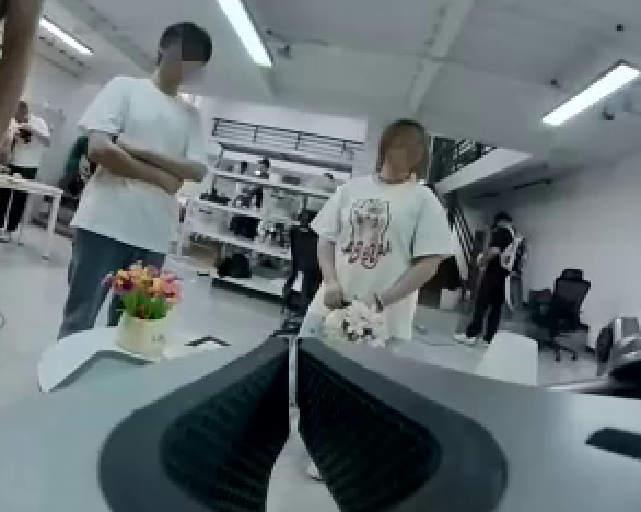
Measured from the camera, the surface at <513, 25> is 80.6 in away.
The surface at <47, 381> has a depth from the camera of 18.0 in.
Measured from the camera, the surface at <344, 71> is 136.8 in away.
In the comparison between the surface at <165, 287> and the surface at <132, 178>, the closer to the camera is the surface at <165, 287>.
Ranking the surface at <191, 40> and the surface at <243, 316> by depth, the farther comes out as the surface at <243, 316>.
